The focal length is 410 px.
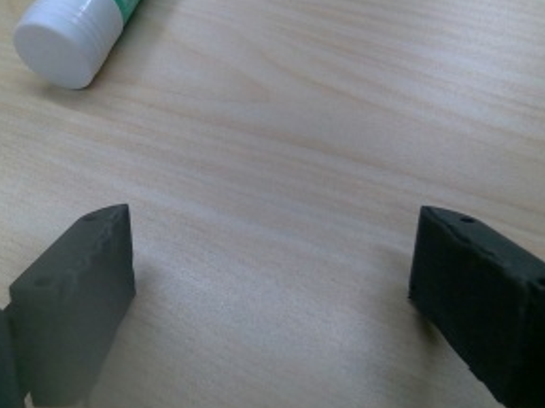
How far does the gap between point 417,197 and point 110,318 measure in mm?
91

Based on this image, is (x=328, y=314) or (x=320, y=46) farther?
(x=320, y=46)

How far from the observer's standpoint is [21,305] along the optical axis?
0.178 feet

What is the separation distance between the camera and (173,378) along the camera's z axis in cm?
9.4

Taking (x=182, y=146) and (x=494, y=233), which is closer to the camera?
(x=494, y=233)

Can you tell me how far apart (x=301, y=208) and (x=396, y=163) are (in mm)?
34

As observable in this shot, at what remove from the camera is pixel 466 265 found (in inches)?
3.04

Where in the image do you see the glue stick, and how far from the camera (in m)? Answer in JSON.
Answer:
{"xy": [78, 29], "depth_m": 0.120}

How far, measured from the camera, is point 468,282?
0.077m

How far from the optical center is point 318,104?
0.460 feet

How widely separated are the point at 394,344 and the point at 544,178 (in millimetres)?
73

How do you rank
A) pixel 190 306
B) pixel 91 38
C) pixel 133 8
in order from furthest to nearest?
pixel 133 8 > pixel 91 38 > pixel 190 306

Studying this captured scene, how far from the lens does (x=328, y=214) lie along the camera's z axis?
11.9 centimetres

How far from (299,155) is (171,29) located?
7.5 centimetres

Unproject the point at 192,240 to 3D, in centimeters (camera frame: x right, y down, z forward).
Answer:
(-2.2, 1.0, 11.2)

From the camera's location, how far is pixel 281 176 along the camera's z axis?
12.5cm

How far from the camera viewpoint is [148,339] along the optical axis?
0.098 meters

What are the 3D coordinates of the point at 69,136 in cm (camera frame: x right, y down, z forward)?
(-6.5, -2.1, 12.6)
